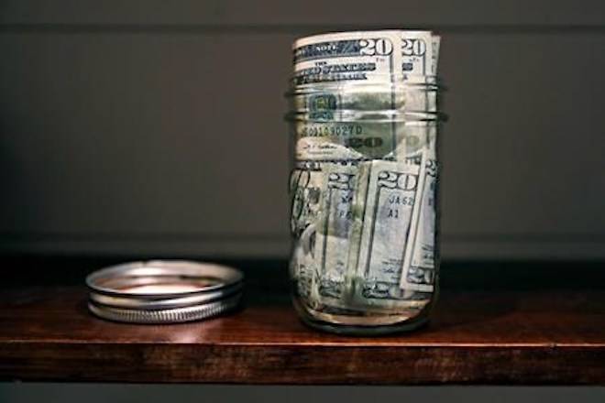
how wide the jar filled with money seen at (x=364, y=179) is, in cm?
Around 8 centimeters.
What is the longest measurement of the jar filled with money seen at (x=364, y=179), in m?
Around 0.16 meters.
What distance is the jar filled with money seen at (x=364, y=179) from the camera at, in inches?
Around 25 inches.
